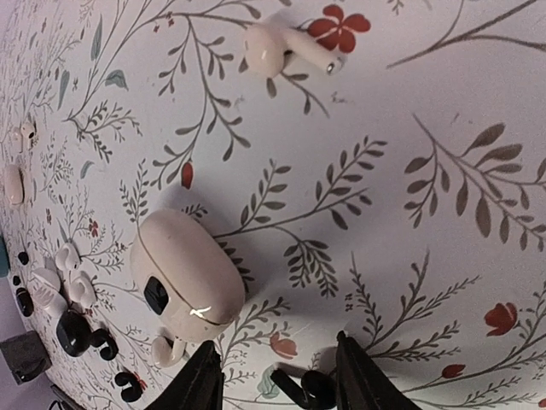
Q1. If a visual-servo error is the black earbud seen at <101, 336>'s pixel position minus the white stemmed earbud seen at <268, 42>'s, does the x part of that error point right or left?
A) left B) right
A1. A)

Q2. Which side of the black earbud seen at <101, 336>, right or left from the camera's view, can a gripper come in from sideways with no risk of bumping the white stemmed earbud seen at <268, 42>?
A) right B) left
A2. B)

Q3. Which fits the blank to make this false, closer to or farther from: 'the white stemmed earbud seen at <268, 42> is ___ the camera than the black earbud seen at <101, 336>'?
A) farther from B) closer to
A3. A)

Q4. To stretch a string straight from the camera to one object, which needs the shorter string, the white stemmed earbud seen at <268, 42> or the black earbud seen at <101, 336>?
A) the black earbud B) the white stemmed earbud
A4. B)

